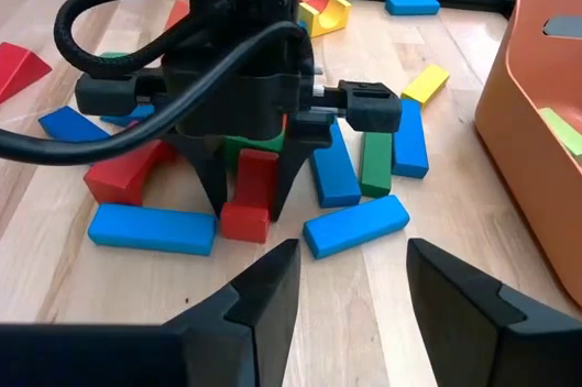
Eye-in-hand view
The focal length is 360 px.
- When the green block at (x=375, y=170) is spotted before the red block at (x=15, y=67) during a straight side-to-side glance across the photo, toward which side, right or left, is the glance moving?
- Left.
- If you index the photo as a matrix with rows counted from the top, does the yellow block at (x=431, y=79) sit in a later row than the green block at (x=375, y=170)?
- No.
- If you cropped rows off the bottom of the photo one at a time, which of the green block at (x=375, y=170) or the yellow block at (x=431, y=79) would disappear first?
- The green block.
- With the photo rotated by two full turns, is the green block at (x=375, y=170) to the left or right of the red block at (x=15, y=67)?
- Right.
